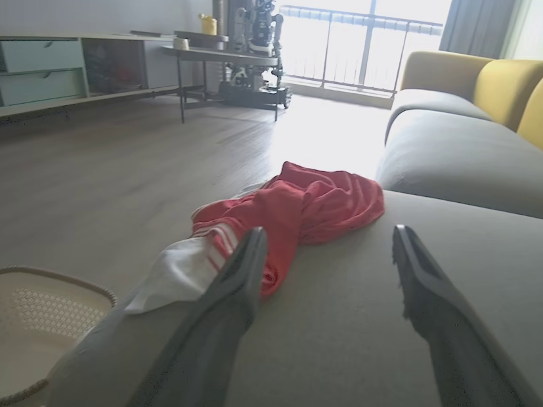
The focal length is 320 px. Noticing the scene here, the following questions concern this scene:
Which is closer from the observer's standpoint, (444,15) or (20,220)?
(20,220)

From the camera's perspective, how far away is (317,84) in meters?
4.13

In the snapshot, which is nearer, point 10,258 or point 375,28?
point 10,258

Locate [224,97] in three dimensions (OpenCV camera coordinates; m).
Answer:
(-0.422, -0.989, 3.122)

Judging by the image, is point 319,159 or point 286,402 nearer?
point 286,402

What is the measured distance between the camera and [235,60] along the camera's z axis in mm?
2205

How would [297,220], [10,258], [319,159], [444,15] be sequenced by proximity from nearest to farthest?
[297,220]
[10,258]
[319,159]
[444,15]

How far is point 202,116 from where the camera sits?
259.1 centimetres

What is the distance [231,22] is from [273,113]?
1500mm

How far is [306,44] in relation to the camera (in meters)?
4.01

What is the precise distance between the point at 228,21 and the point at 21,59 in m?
2.48

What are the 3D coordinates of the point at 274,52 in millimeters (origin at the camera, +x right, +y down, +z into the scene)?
(35, -1366, 2955)

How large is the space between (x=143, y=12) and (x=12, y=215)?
7.544ft

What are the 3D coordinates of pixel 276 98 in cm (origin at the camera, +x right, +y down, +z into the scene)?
(4.8, -93.9, 292.7)

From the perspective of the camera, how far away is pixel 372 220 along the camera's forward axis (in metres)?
0.44

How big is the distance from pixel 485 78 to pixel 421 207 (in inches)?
92.15

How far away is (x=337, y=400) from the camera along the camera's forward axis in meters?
0.23

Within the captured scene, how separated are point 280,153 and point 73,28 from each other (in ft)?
5.42

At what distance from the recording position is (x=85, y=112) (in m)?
2.44

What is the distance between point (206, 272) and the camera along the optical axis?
1.064 feet

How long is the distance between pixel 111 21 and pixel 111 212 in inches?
79.61

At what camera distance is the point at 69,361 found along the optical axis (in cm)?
29.1

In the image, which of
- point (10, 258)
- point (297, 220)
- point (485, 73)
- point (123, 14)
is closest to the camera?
point (297, 220)
